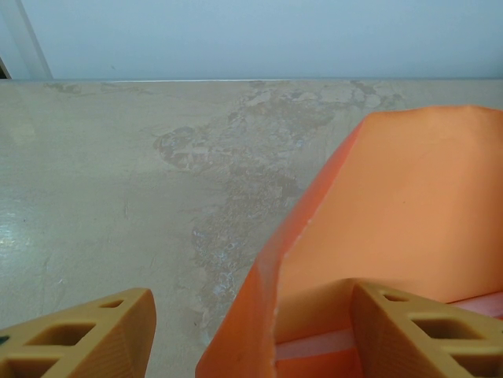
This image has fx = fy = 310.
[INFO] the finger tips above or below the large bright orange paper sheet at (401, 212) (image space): below
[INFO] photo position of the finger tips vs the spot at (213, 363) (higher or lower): higher
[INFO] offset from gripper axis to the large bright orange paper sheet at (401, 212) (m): right by 0.043, up by 0.027
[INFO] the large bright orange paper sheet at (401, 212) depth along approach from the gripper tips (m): 0.007
